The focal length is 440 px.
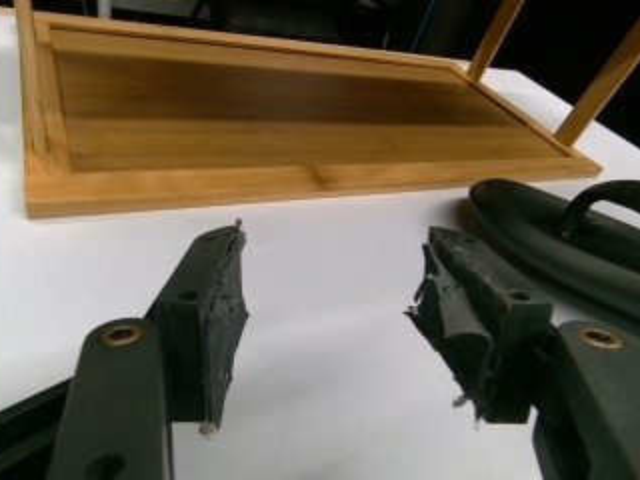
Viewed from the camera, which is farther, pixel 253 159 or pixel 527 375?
pixel 253 159

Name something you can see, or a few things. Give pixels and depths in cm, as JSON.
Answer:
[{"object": "sandal", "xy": [595, 249], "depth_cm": 26.4}]

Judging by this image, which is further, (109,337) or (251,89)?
(251,89)

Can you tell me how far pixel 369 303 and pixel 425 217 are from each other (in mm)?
96

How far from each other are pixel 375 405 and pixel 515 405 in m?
0.100

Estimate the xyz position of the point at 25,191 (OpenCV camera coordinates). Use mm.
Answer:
(-131, -22, 186)

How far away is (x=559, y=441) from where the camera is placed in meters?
0.070

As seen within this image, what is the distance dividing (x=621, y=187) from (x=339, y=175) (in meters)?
0.154

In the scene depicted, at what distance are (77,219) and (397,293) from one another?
159mm

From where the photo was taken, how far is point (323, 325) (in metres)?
0.194

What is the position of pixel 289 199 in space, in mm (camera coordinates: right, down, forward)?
(-18, -24, 251)

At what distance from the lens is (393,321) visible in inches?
8.24

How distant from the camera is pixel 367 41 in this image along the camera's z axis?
2.028m

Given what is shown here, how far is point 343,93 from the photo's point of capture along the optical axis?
384 millimetres

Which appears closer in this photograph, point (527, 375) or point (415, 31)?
point (527, 375)

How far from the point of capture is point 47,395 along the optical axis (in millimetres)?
64

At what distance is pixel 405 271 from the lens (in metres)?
0.238

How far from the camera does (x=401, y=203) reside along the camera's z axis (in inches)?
11.34
